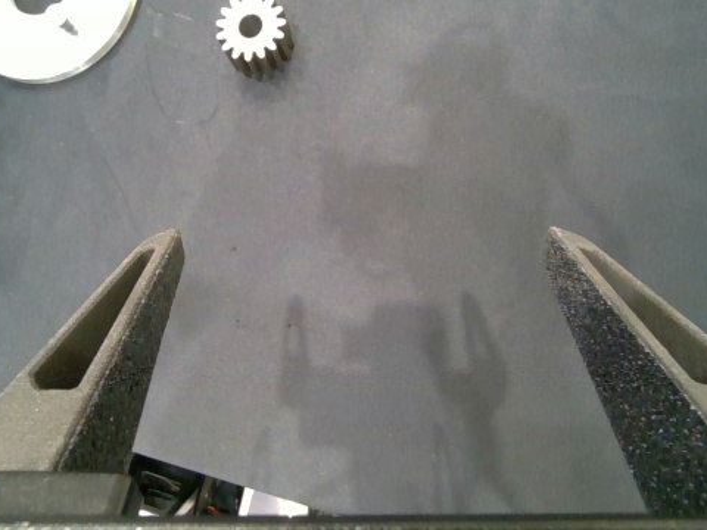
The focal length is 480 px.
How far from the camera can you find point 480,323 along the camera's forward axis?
281 mm

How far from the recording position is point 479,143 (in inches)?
11.30

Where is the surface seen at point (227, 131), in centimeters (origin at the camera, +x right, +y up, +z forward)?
(-8.0, 8.5, 29.8)

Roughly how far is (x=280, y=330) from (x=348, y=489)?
0.333 ft

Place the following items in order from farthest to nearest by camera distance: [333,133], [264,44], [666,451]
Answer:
[333,133] → [264,44] → [666,451]

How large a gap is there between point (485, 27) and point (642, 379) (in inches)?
10.23

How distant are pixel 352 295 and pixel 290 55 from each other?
15.5cm

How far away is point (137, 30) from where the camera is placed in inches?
12.05

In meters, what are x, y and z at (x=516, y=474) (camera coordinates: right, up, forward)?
(0.091, -0.118, 0.275)

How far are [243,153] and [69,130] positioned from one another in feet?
0.40

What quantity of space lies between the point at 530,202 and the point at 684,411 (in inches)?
8.58

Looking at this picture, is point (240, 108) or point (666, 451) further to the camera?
point (240, 108)

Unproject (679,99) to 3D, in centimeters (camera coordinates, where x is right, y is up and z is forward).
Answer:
(18.2, 9.3, 28.1)

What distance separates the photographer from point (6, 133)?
0.31 meters

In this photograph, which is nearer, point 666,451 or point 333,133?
point 666,451

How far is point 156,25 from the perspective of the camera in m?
0.30

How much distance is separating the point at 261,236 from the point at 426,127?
0.12 meters

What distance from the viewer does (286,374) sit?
28.7cm

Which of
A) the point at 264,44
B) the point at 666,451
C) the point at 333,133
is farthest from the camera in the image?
the point at 333,133

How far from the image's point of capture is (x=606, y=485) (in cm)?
27.1

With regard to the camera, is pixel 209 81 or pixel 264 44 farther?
pixel 209 81

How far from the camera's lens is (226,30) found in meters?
0.28

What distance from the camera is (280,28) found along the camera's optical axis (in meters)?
0.27
